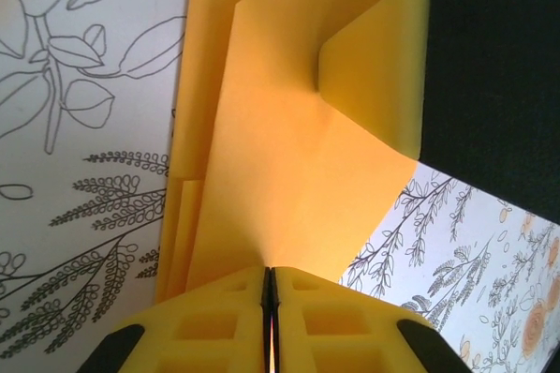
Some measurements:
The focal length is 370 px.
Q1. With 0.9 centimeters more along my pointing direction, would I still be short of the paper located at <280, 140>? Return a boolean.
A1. true

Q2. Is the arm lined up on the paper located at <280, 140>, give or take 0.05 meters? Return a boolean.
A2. true

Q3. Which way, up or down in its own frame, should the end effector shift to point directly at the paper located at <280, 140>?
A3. up

